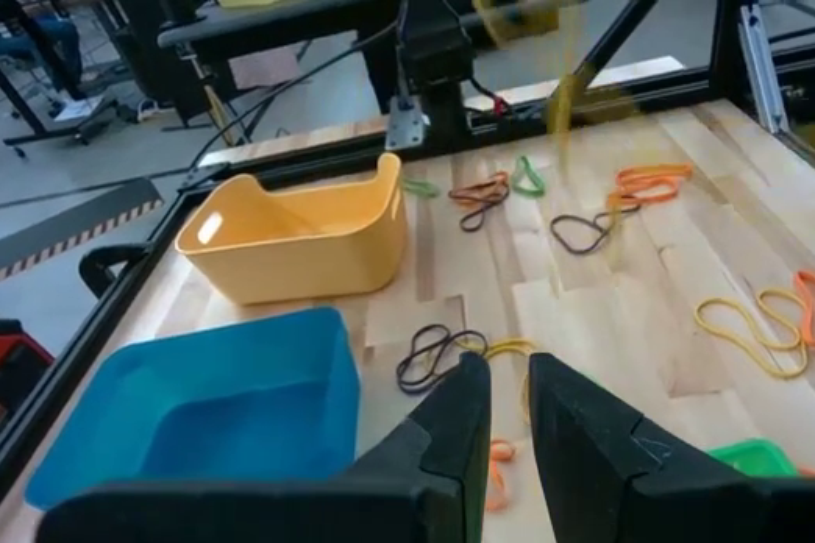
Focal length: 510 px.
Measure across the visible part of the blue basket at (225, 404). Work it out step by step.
True size ≈ 19.1 cm
Edge pixels: (67, 421), (358, 388)
Size in pixels = √((358 − 67)² + (421 − 388)²) = 293 px
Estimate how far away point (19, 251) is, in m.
2.594
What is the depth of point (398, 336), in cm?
42.9
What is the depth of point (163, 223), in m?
0.633
